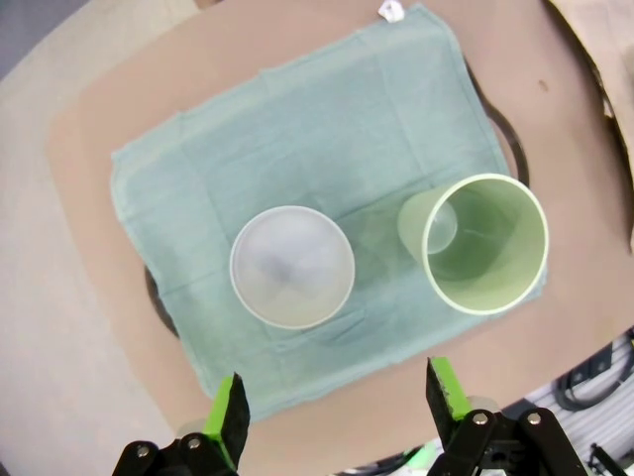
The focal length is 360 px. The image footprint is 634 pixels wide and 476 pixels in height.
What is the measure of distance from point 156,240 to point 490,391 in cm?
45.8

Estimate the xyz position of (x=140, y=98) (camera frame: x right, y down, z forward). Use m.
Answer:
(-0.186, -0.160, 0.339)

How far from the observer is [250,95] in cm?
33.8

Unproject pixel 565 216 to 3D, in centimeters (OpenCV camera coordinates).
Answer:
(32.6, -3.7, 38.0)

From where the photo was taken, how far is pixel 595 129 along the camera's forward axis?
0.359 m

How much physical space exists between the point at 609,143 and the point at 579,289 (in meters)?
0.212

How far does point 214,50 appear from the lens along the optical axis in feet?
1.098

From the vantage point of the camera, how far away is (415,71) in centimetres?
33.4

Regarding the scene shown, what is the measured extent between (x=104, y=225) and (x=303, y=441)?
357 millimetres

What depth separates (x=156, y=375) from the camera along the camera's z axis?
1.270 feet

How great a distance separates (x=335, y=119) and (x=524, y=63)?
0.844 feet

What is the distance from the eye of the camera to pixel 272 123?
34.2cm

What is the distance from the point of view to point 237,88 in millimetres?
337

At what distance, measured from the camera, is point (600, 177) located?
37.0 centimetres

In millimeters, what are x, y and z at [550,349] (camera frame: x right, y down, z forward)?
(335, 145, 412)

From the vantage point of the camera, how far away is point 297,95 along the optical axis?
338mm

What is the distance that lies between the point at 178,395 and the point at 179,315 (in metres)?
0.109

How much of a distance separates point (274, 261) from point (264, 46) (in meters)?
0.226
